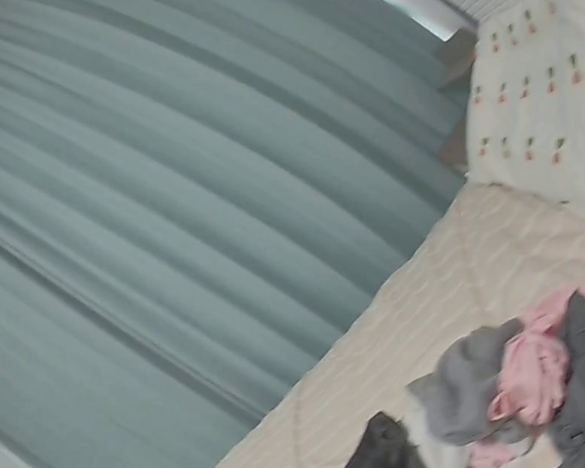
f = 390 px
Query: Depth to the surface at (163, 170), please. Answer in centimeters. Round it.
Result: 151 centimeters
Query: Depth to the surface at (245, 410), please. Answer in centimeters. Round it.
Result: 171 centimeters
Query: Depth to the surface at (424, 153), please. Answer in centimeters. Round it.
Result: 149 centimeters
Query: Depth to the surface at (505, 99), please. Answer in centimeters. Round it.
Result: 80 centimeters
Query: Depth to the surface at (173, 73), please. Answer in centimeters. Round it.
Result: 143 centimeters
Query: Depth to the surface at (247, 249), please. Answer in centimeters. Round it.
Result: 155 centimeters
